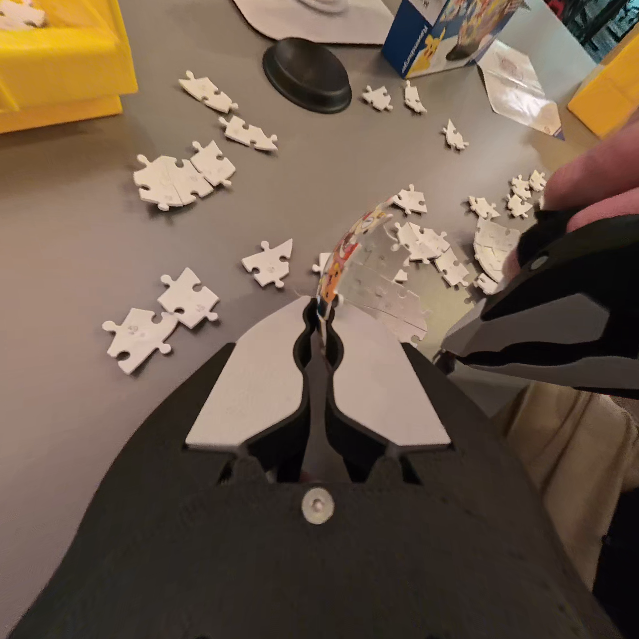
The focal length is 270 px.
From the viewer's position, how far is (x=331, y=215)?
22.1 cm

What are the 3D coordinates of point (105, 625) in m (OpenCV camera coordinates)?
(-0.029, 0.042, 0.037)

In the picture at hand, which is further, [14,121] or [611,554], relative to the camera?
[611,554]

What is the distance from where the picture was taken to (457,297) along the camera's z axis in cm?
23.7

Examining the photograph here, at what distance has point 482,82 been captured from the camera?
0.392 metres

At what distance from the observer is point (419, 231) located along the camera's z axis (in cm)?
24.9

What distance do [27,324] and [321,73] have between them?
11.97 inches

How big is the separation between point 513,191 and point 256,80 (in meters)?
0.307

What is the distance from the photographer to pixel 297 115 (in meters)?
0.246

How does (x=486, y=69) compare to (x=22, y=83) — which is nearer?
(x=22, y=83)

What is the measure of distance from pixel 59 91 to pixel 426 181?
28.4cm

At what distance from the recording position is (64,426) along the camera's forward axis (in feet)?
0.416

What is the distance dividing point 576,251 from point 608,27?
20.141ft

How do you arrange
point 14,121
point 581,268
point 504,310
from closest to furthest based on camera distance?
point 581,268, point 504,310, point 14,121

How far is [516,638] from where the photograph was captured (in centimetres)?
3.6

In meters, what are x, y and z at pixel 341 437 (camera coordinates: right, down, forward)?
(0.006, 0.031, 0.070)

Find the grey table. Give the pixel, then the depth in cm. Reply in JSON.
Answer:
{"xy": [69, 242], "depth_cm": 15.2}

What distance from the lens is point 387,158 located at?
0.267 m
